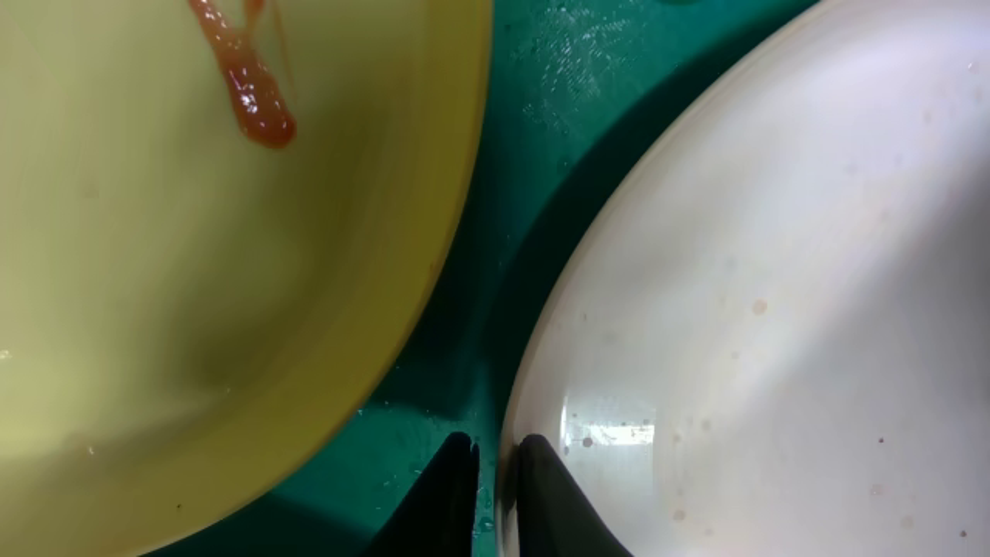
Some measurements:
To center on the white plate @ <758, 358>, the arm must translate right.
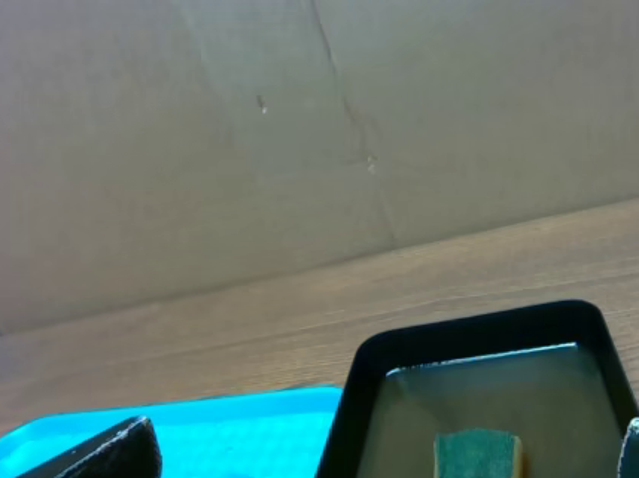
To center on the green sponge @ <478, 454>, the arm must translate right.
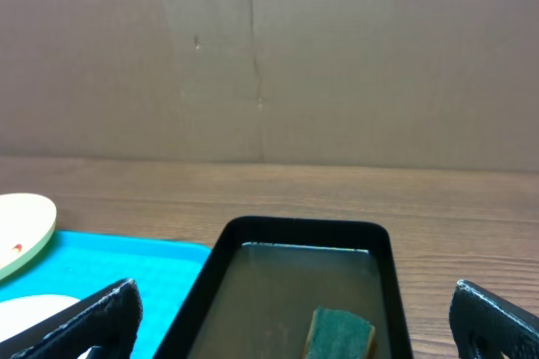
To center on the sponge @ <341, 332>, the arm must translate right.
